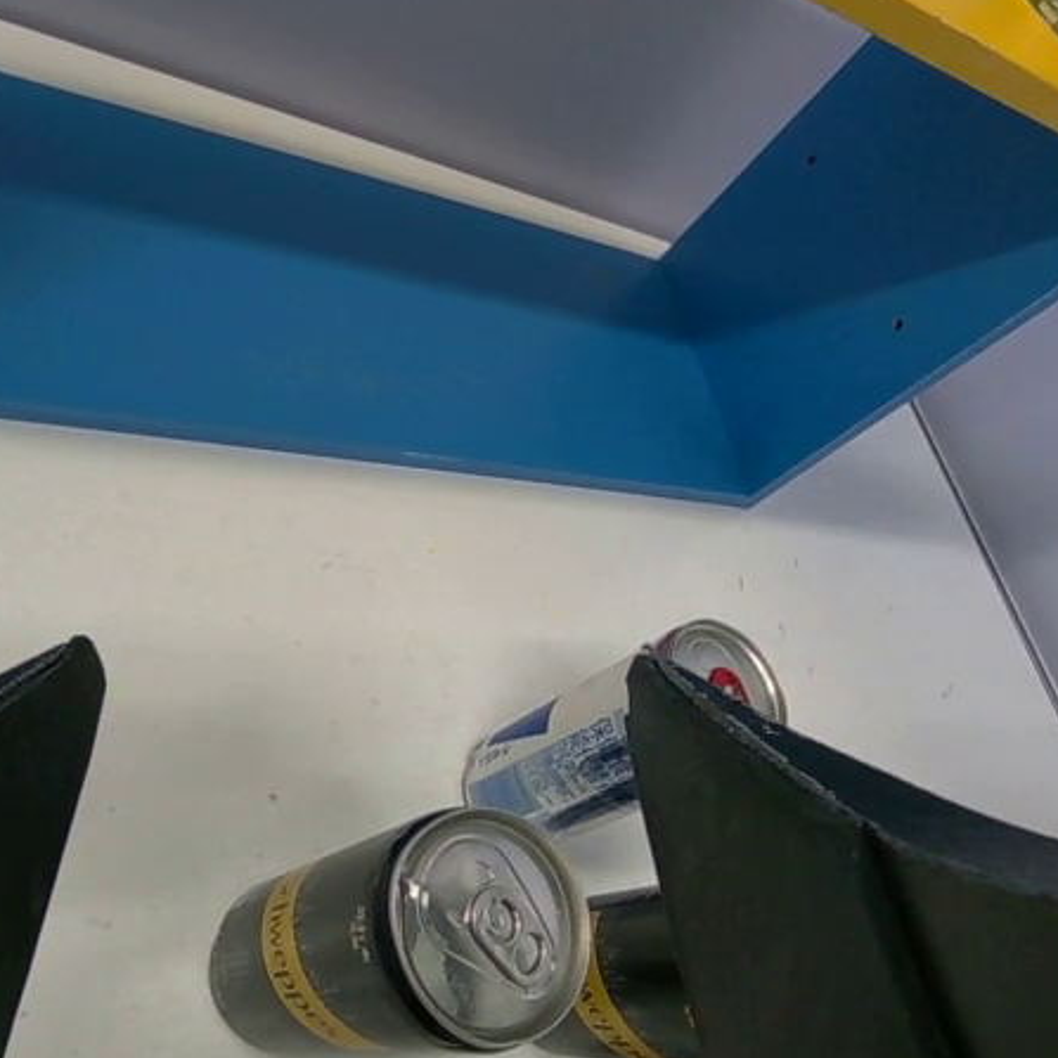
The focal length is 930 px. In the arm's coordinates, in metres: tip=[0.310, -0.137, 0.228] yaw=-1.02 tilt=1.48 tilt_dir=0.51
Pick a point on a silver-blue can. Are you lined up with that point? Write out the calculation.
Silver-blue can: at (555, 768)
Spot straight below the gripper: (79, 924)
Gap right in the image ≈ 0.154 m
Gap up in the image ≈ 0.063 m
Image right, in the arm's axes = (cos(yaw), sin(yaw)) = (cos(-1.02), sin(-1.02)) = (0.523, -0.852)
Image up, in the arm's axes = (-sin(yaw), cos(yaw)) = (0.852, 0.523)
Move = gap right × image right + gap up × image up = 0.154 × (0.523, -0.852) + 0.063 × (0.852, 0.523) = (0.134, -0.098) m
Goal = tip + move = (0.310, -0.137) + (0.134, -0.098) = (0.444, -0.235) m
Distance to move = √(0.134² + (-0.098)²) = 0.166 m
Lined up (within 0.02 m)? 0.166 ≥ 0.02, so no
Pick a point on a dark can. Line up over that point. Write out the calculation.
Dark can: at (434, 933)
Spot straight below the gripper: (79, 924)
Gap right in the image ≈ 0.056 m
Gap up in the image ≈ -0.022 m
Image right, in the arm's axes = (cos(yaw), sin(yaw)) = (cos(-1.02), sin(-1.02)) = (0.523, -0.852)
Image up, in the arm's axes = (-sin(yaw), cos(yaw)) = (0.852, 0.523)
Move = gap right × image right + gap up × image up = 0.056 × (0.523, -0.852) + (-0.022) × (0.852, 0.523) = (0.011, -0.059) m
Goal = tip + move = (0.310, -0.137) + (0.011, -0.059) = (0.321, -0.196) m
Distance to move = √(0.011² + (-0.059)²) = 0.060 m
Lined up before moving (within 0.02 m)? 0.060 ≥ 0.02, so no
